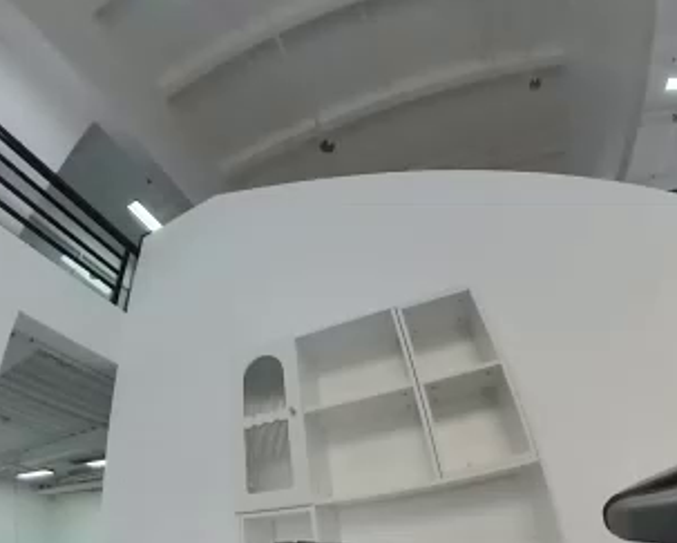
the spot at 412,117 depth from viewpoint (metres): 4.891
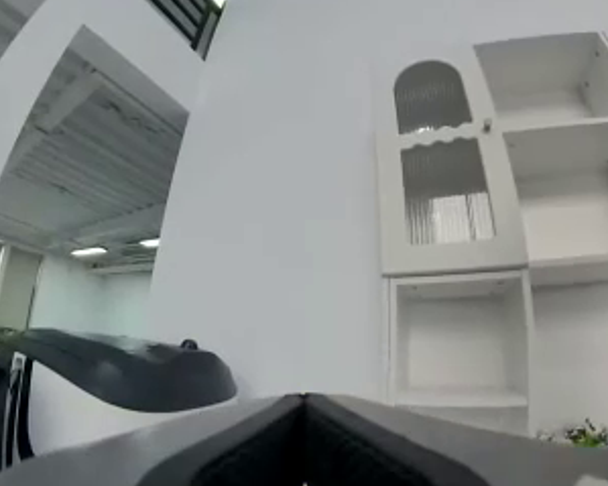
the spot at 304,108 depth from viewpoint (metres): 1.247
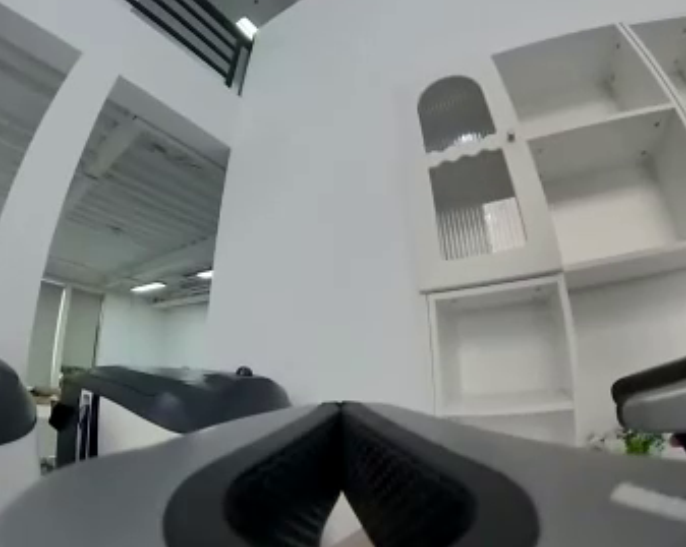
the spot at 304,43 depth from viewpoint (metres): 1.652
